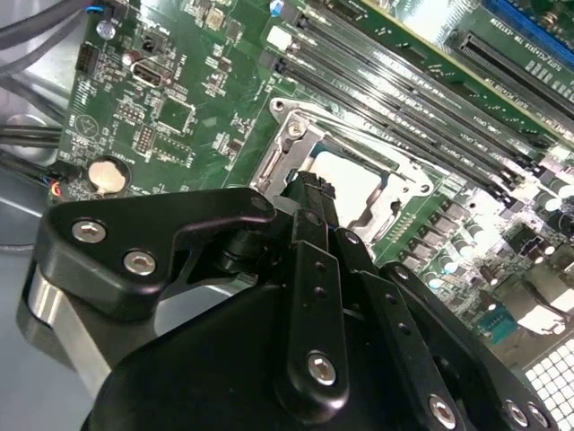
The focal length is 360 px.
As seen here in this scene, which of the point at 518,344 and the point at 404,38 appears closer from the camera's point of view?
the point at 404,38

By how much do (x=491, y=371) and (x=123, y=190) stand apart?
0.195 metres

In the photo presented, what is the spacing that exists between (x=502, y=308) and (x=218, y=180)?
20.7cm

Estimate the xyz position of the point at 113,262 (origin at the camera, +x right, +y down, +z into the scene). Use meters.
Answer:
(-0.032, 0.009, 0.066)

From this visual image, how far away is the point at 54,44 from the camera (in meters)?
0.129

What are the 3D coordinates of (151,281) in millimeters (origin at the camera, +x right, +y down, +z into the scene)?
(-25, 13, 66)

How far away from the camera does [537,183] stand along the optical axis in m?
0.200

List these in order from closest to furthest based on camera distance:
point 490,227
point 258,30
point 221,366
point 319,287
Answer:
point 221,366 → point 319,287 → point 258,30 → point 490,227

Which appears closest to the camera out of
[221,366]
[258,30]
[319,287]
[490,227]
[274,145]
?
[221,366]

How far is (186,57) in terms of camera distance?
0.171 metres

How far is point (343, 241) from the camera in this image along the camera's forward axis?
4.78 inches

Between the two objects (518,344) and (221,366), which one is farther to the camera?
(518,344)

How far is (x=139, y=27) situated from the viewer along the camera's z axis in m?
0.165

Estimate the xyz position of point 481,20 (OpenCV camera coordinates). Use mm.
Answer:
(89, -88, 161)

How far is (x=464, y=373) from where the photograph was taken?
91 millimetres

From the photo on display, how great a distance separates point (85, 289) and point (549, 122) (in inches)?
8.53

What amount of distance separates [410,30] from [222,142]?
0.341ft

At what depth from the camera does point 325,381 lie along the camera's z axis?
0.061 meters

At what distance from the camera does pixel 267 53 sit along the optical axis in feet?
0.501

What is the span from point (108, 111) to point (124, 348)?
0.516 feet

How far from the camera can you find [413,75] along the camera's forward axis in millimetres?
170

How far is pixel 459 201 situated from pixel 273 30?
0.140 meters

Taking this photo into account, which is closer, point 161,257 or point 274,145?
point 161,257
